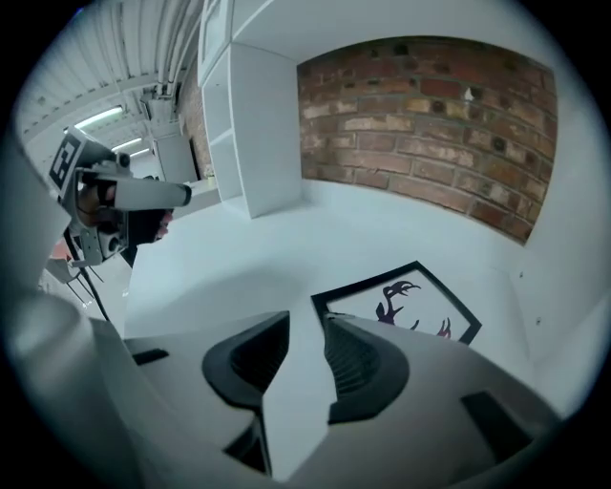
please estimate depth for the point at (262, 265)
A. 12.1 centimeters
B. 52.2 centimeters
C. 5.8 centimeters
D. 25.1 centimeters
D
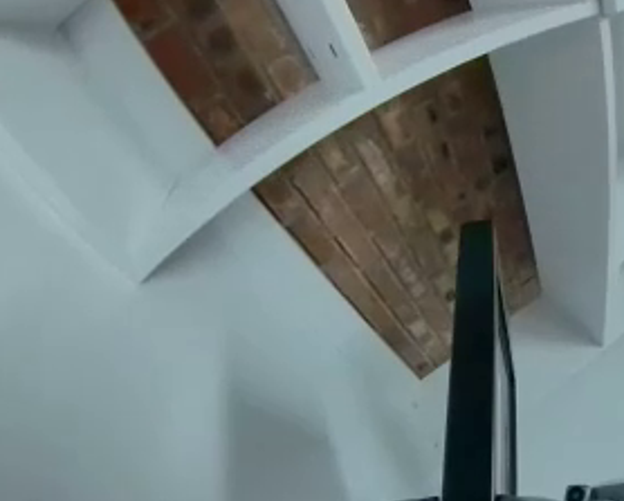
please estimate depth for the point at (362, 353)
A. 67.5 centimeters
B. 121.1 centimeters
A
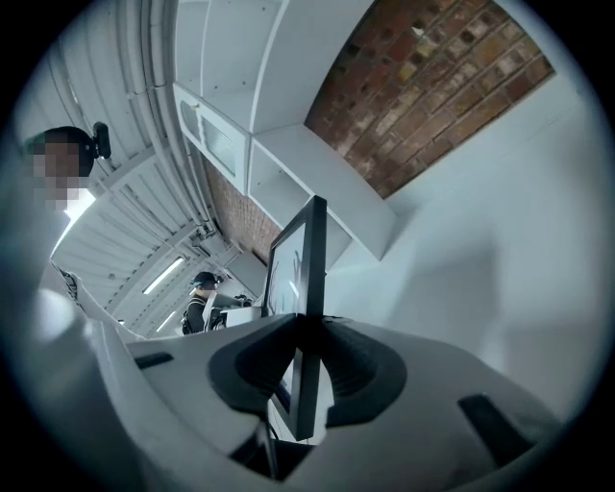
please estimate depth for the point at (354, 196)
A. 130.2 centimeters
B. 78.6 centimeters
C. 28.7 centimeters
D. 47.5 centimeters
C
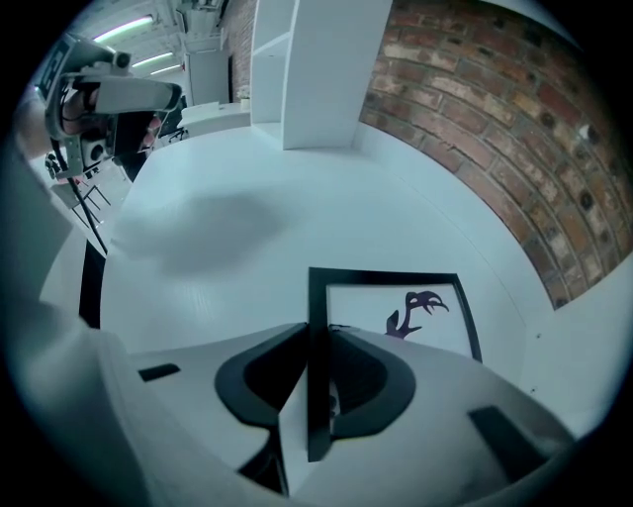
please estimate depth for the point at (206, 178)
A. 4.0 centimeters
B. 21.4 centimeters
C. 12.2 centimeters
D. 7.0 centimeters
B
